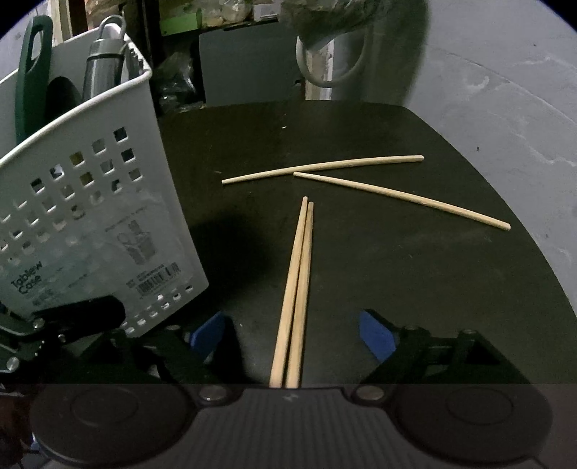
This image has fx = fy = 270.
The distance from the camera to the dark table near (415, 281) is 7.1 in.
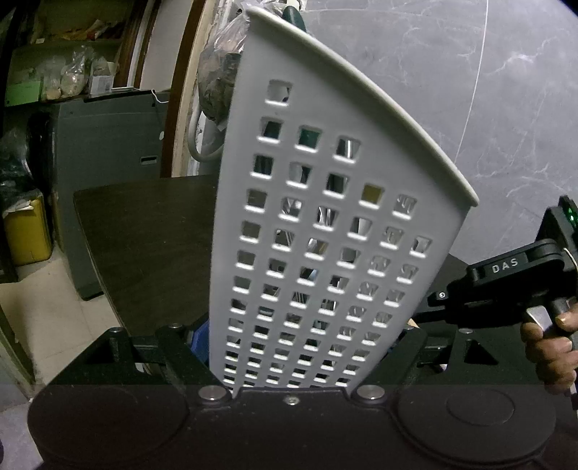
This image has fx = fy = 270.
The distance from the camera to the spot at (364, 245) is 2.9 in.
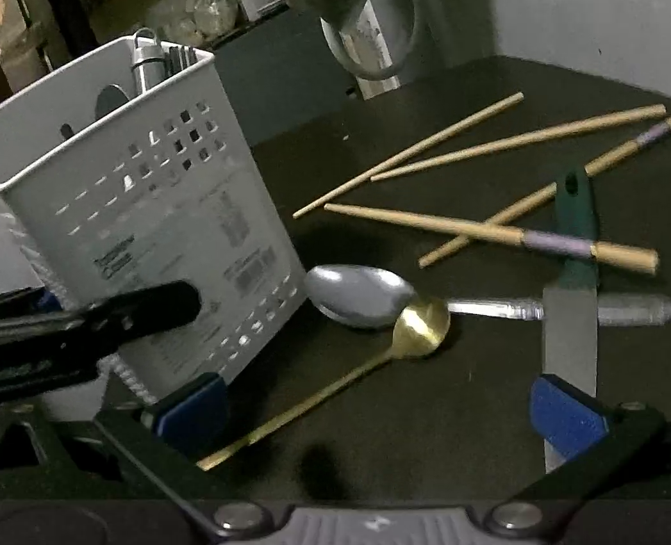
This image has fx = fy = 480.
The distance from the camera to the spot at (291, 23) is 42.2 in.
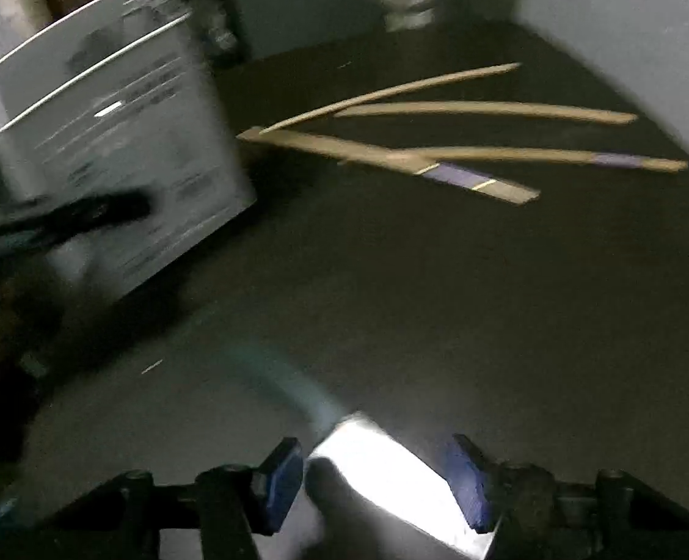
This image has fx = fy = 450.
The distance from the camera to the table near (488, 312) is 8.1 in.
